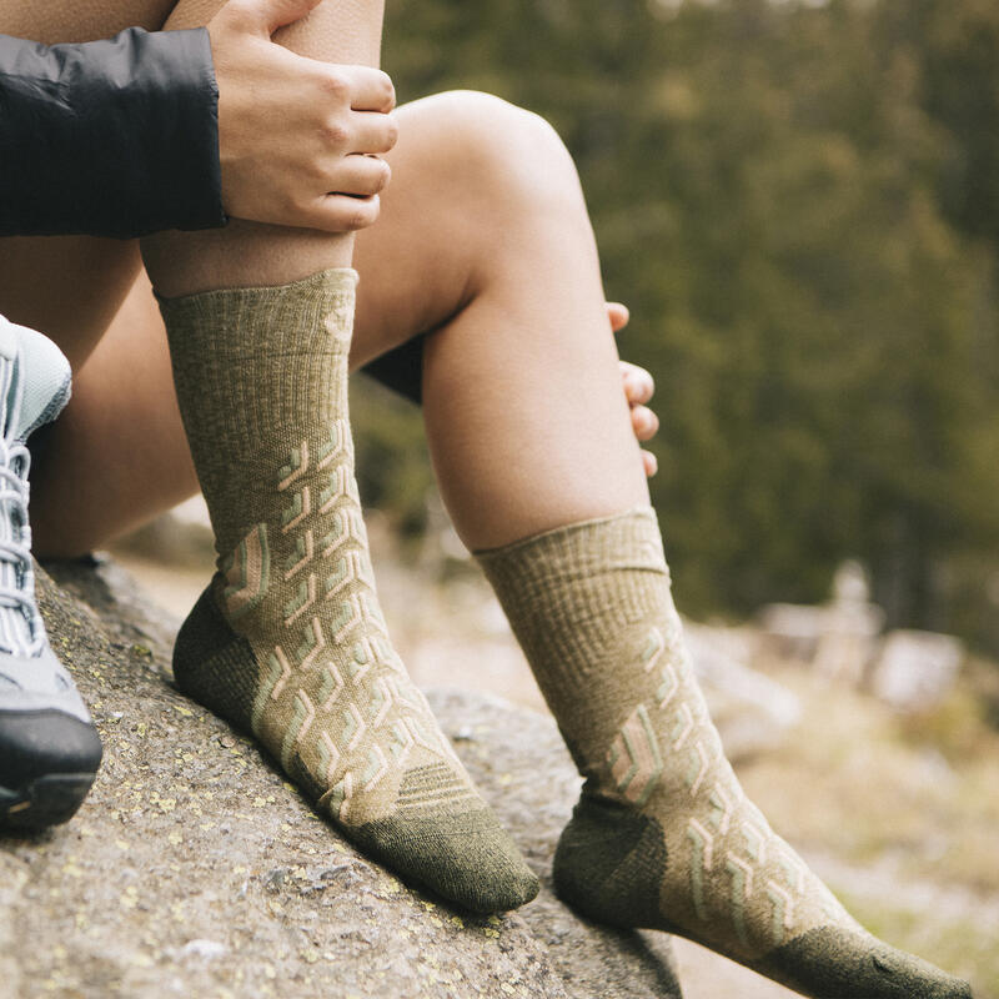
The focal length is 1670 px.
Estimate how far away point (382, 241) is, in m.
1.071
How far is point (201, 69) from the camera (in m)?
0.865
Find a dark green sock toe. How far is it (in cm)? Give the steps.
Position in the image: (453, 859)
Edge pixels: (356, 829), (538, 887)
Apparent span = sqrt((538 - 356)^2 + (887 - 829)^2) = 191 px
Real span ≈ 10.2 cm
Distance = focal length * real span / apparent span = 1670 * 10.2 / 191 = 89.2 cm
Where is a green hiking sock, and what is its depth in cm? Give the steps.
Position in the image: (315, 590)
Edge pixels: (215, 295), (460, 904)
Apparent span = sqrt((460 - 215)^2 + (904 - 295)^2) = 656 px
Real span ≈ 36.9 cm
Distance = focal length * real span / apparent span = 1670 * 36.9 / 656 = 93.9 cm
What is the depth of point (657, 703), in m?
0.999
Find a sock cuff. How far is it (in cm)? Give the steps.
Position in the image: (266, 317)
Edge pixels: (166, 325), (351, 310)
Apparent span = sqrt((351 - 166)^2 + (325 - 310)^2) = 186 px
Real span ≈ 10.3 cm
Distance = focal length * real span / apparent span = 1670 * 10.3 / 186 = 92.5 cm
